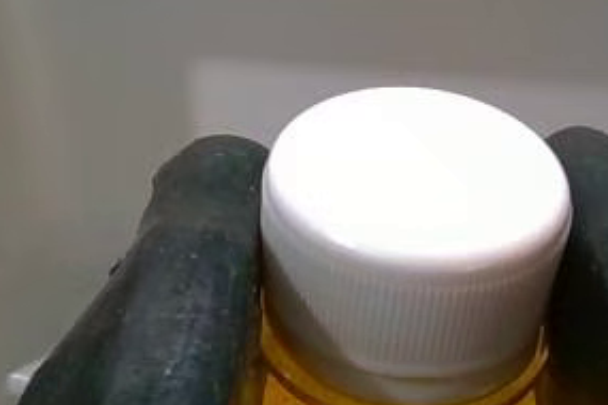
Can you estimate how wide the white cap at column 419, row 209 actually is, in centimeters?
2.6 centimeters
